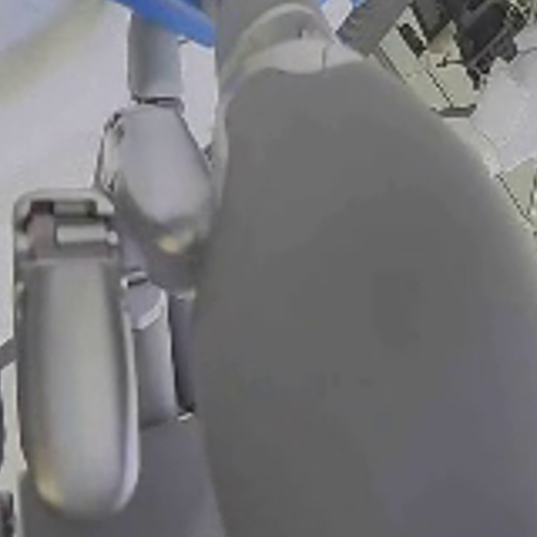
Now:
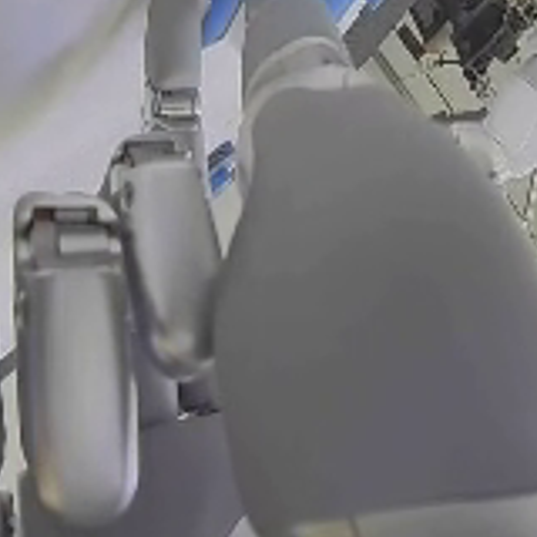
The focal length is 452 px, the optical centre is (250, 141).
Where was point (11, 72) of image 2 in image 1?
[15, 61]
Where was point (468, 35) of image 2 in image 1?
[471, 34]
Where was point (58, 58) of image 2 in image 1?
[56, 50]
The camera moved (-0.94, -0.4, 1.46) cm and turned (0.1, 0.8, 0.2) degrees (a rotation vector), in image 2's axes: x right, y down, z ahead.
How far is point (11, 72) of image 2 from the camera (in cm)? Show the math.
Match in image 1: (15, 61)
Lens distortion: too large to triangulate
Depth: about 9.6 cm
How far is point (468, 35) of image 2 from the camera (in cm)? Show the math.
Match in image 1: (471, 34)
Lens distortion: too large to triangulate
Depth: about 175.7 cm
